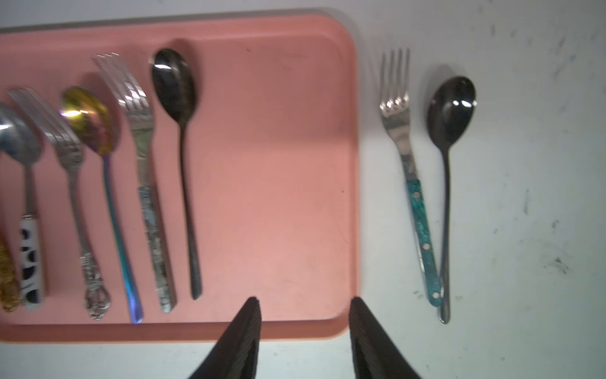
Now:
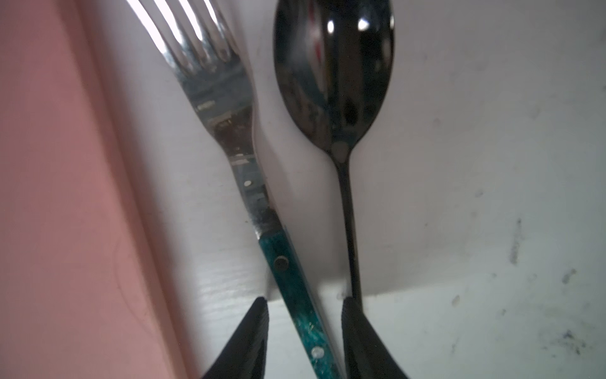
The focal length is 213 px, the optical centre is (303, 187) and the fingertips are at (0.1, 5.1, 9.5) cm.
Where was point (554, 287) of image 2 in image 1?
[548, 229]
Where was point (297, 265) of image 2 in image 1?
[422, 197]
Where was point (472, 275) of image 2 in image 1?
[504, 217]
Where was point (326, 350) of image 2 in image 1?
[430, 247]
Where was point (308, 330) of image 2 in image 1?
[421, 230]
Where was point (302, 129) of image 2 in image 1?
[431, 137]
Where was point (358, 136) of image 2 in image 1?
[453, 140]
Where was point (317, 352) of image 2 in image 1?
[426, 246]
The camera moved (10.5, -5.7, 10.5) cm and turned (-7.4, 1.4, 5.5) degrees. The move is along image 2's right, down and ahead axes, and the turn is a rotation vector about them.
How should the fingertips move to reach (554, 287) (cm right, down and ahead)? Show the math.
Match in image 1: (548, 229)
Lens distortion: small
Corrected for the turn = (548, 229) rotated by (7.4, -1.4, -5.5) degrees = (535, 178)
Shift in y = 178 - 287 = -109 px
Pixels from centre = 178 - 187 = -9 px
Depth = (focal length × move down - pixels from centre × move ahead) / shift = (213 × (-5.7) - (-9) × 10.5) / (-109) = (-1214.1 - (-94.5)) / (-109) = -1119.6 / (-109) = 10.3 cm
Right of the camera ≈ 12.2 cm
Down from the camera ≈ 4.5 cm
From the fingertips = (right, down, depth) - fingertips = (12.2, 4.5, 10.3) - (0.1, 5.1, 9.5) = (12.1, -0.6, 0.8) cm
Would closing now pinch that exact spot? no
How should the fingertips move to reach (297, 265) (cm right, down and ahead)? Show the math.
Match in image 1: (422, 197)
Lens distortion: small
Corrected for the turn = (422, 197) rotated by (7.4, -1.4, -5.5) degrees = (415, 158)
Shift in x = 415 - 297 = 118 px
Pixels from centre = 415 - 303 = 112 px
Depth = (focal length × move right - pixels from centre × move ahead) / shift = (213 × 10.5 - 112 × 10.5) / 118 = (2236.5 - 1176) / 118 = 1060.5 / 118 = 9.0 cm
Right of the camera ≈ -0.3 cm
Down from the camera ≈ 3.1 cm
From the fingertips = (right, down, depth) - fingertips = (-0.3, 3.1, 9.0) - (0.1, 5.1, 9.5) = (-0.4, -2.0, -0.5) cm
Would closing now pinch that exact spot? no
